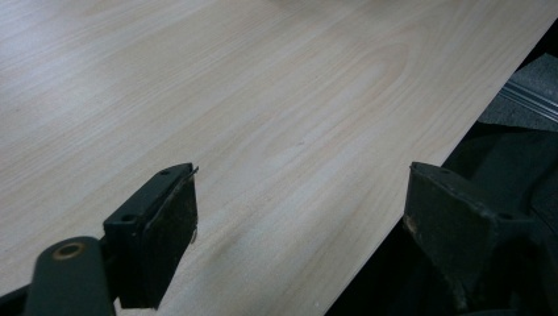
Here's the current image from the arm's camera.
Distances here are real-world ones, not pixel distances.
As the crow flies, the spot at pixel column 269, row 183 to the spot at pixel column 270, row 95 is 2.2 inches.
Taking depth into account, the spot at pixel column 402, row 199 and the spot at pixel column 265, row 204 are 2.5 inches apart.
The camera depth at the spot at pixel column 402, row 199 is 5.3 inches.
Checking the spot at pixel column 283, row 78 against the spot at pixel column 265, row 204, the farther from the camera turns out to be the spot at pixel column 283, row 78.
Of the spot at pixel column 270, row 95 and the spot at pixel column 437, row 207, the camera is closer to the spot at pixel column 437, row 207.
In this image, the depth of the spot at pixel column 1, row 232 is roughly 4.8 inches.
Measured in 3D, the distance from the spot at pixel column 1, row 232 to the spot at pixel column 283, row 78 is 6.1 inches.
